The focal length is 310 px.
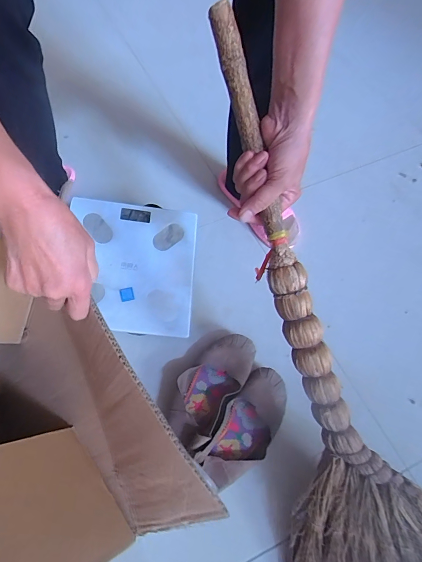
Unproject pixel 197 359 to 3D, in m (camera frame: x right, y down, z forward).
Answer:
(-0.032, 0.153, 0.593)

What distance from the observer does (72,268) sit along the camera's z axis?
280 millimetres

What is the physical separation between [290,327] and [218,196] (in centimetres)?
45.2

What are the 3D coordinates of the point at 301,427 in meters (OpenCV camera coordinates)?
(0.139, 0.236, 0.512)

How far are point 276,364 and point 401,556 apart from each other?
298 mm

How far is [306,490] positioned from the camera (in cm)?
45.0

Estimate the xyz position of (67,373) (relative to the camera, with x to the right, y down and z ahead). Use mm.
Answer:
(-219, 140, 439)

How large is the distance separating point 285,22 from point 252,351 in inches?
18.58

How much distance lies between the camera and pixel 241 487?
0.527 meters

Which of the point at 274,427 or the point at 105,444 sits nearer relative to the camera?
the point at 105,444

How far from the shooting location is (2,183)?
23.8 centimetres

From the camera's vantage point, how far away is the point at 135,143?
86.4 centimetres

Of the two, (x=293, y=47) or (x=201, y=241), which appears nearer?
(x=293, y=47)

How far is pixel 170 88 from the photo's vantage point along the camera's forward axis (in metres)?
0.977

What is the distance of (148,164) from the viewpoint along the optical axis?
2.733ft

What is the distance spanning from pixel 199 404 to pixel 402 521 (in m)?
0.308

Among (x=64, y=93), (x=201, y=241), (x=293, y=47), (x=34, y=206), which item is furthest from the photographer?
(x=64, y=93)

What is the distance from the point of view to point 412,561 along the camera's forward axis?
0.428 m

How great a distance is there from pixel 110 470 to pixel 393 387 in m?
0.573

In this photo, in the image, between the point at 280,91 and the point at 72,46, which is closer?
the point at 280,91

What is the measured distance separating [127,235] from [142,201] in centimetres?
18.6

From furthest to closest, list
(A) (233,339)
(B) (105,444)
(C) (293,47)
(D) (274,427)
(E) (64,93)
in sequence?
(E) (64,93) → (A) (233,339) → (D) (274,427) → (B) (105,444) → (C) (293,47)

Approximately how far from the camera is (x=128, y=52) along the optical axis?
3.245 feet
